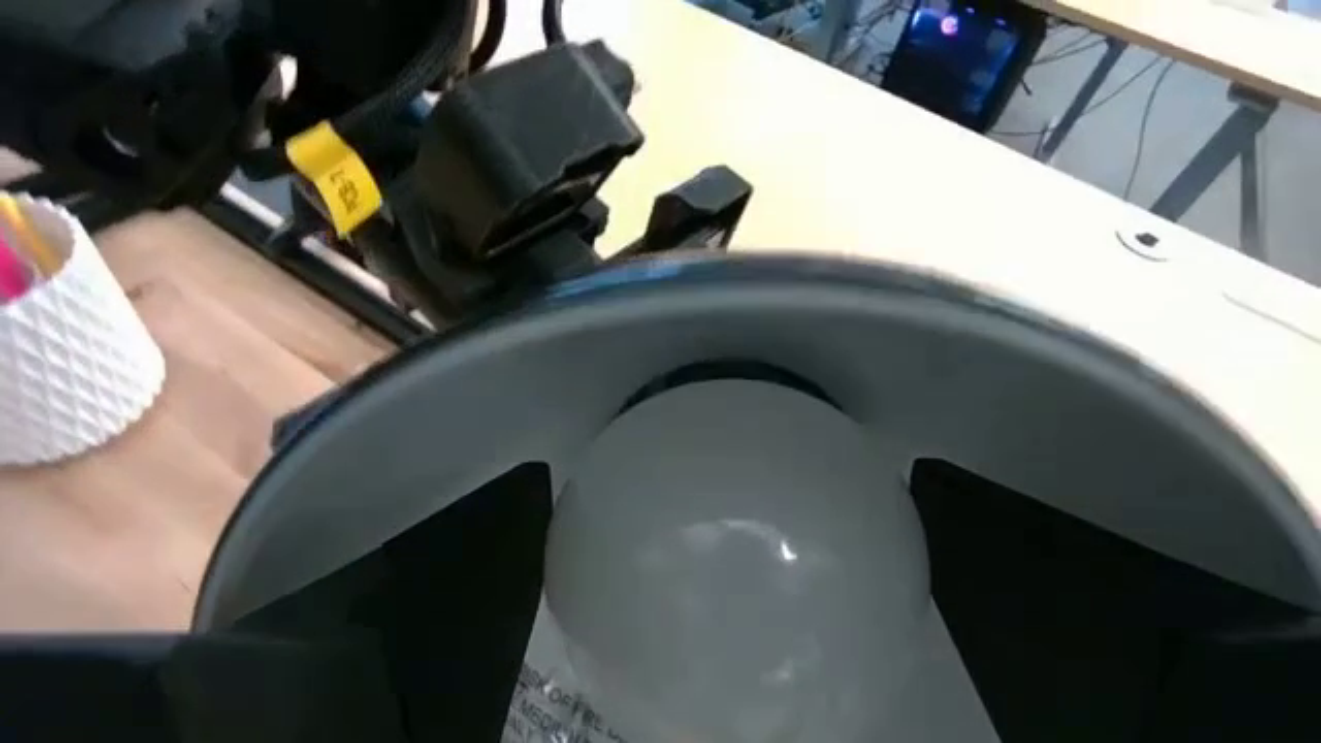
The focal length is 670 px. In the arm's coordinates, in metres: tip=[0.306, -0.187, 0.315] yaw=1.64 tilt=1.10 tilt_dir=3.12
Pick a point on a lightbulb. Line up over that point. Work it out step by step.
Lightbulb: at (723, 558)
Spot straight below the gripper: below the image
Error right in the image ≈ -0.005 m
Error up in the image ≈ -0.018 m, after correcting for the viewing angle (in raw pixels, the point is above the landing spot)
Image right, in the arm's axes = (cos(yaw), sin(yaw)) = (cos(1.64), sin(1.64)) = (-0.069, 0.998)
Image up, in the arm's axes = (-sin(yaw), cos(yaw)) = (-0.998, -0.069)
Move = error right * image right + error up * image up = -0.005 * (-0.069, 0.998) + (-0.018) * (-0.998, -0.069) = (0.018, -0.004) m
New position = tip + move = (0.306, -0.187) + (0.018, -0.004) = (0.324, -0.191) m
Length of the move = sqrt(0.018^2 + (-0.004)^2) = 0.018 m
Already lined up (within 0.02 m)? 0.018 < 0.02, so yes
